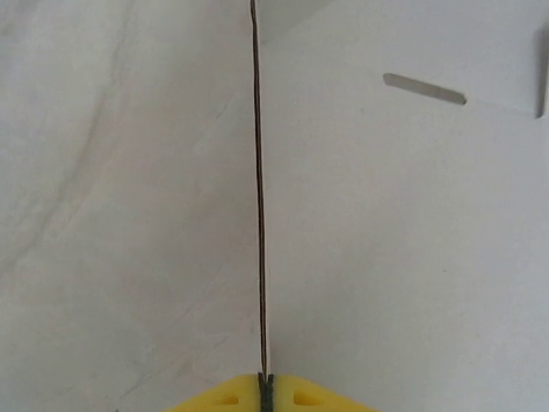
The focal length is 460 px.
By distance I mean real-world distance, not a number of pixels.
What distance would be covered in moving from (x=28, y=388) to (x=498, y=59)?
0.29 m

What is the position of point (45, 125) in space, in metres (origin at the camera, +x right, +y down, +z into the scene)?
(-0.137, -0.048, 0.271)

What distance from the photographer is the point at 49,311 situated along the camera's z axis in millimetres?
252

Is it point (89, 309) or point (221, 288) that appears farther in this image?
point (89, 309)

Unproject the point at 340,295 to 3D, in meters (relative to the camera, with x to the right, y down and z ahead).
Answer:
(0.029, 0.039, 0.199)

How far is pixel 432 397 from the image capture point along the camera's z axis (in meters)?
0.18

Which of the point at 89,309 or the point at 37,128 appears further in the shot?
the point at 37,128

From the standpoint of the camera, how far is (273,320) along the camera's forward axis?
0.678 feet

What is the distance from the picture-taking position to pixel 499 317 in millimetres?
180

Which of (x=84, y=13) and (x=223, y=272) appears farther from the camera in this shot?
(x=84, y=13)

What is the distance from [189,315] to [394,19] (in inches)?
6.70

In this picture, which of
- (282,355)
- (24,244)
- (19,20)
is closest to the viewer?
(282,355)

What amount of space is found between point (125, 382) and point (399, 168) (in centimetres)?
17.3

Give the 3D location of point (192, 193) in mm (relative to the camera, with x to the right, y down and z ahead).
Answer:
(-42, -6, 234)

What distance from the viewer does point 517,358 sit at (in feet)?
0.58

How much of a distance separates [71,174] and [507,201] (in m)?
0.22

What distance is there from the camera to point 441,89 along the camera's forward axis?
20.1 cm

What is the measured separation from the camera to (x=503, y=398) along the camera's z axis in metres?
0.17

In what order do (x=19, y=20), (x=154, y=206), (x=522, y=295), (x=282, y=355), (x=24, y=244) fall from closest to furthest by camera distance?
1. (x=522, y=295)
2. (x=282, y=355)
3. (x=154, y=206)
4. (x=24, y=244)
5. (x=19, y=20)

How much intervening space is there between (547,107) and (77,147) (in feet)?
0.77

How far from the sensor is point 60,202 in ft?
0.85

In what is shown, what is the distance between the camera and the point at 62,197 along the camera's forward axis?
0.853ft

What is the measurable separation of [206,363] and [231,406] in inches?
6.03
